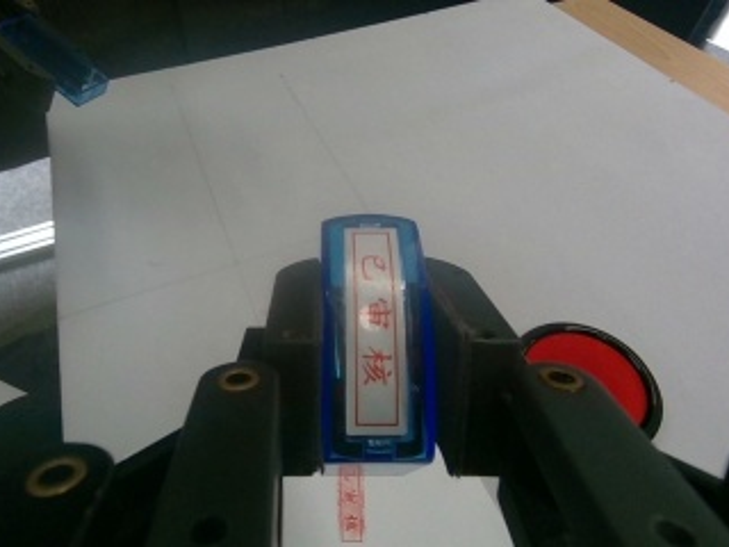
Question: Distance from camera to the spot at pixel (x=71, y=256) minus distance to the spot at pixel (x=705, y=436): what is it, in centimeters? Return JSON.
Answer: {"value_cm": 5.9}

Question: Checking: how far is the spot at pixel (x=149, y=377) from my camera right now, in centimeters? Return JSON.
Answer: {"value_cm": 25.1}

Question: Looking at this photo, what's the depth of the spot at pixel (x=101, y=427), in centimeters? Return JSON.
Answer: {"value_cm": 23.4}

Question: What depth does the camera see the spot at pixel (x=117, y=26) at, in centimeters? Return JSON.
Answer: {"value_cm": 99.0}

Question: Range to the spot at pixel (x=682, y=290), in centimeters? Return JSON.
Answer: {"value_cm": 29.4}

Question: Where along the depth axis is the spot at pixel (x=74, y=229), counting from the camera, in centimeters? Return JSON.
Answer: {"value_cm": 31.5}

